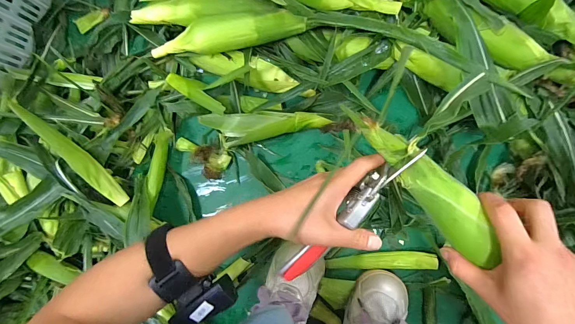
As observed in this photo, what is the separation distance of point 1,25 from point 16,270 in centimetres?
46.3

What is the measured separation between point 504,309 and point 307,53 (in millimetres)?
447

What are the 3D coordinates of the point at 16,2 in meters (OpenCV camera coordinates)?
(-0.525, -0.309, 0.574)

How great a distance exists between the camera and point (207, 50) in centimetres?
50.9

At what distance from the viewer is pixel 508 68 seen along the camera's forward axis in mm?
418

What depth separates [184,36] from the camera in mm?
502

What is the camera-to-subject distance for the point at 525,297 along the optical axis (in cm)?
24.0

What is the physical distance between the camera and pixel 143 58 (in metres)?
0.536

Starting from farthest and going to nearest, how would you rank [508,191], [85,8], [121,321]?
[85,8]
[508,191]
[121,321]

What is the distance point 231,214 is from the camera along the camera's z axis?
0.963ft

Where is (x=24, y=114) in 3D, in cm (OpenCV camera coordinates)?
(-42.8, -7.7, 48.3)

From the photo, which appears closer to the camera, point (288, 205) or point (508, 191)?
point (288, 205)

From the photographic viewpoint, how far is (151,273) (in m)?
0.284

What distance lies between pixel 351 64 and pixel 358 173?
0.751 feet

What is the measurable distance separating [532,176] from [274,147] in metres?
0.416

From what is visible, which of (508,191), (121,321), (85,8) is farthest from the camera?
(85,8)

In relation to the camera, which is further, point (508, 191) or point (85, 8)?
point (85, 8)

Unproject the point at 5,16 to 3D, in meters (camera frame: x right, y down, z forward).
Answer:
(-0.543, -0.279, 0.571)

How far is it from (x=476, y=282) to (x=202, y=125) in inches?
19.61

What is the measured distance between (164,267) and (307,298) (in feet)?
0.890

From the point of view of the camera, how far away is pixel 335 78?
466mm

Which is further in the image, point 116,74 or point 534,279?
point 116,74

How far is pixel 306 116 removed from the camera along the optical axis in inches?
20.89
